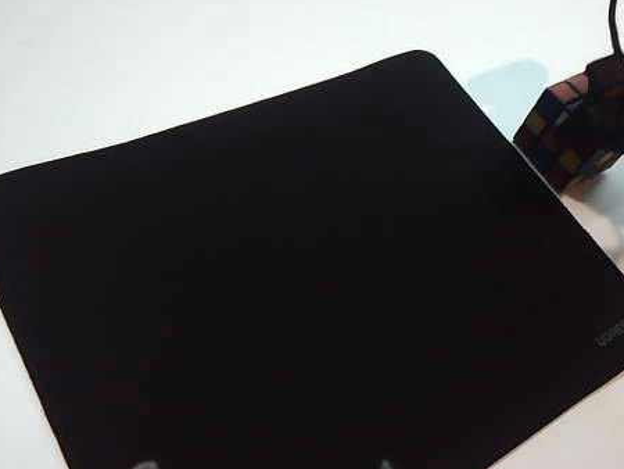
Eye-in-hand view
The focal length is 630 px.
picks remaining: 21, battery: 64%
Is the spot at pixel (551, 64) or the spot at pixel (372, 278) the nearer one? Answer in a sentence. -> Of the spot at pixel (551, 64) and the spot at pixel (372, 278), nearest the camera position is the spot at pixel (372, 278).
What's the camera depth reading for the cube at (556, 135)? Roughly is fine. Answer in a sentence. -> From the lens, the cube at (556, 135) is about 45cm away.
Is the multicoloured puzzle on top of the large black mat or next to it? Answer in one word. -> Next
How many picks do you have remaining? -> 21 picks
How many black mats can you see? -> You can see one black mat.
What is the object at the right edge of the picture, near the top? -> It is a Rubik's cube with colored squares, partly covered by something dark.
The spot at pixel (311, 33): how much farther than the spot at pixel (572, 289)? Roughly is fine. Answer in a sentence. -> From the camera, the spot at pixel (311, 33) is more distant than the spot at pixel (572, 289) by 9cm.
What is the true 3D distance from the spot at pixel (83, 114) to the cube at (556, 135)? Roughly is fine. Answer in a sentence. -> The spot at pixel (83, 114) and the cube at (556, 135) sit about 33cm from each other.
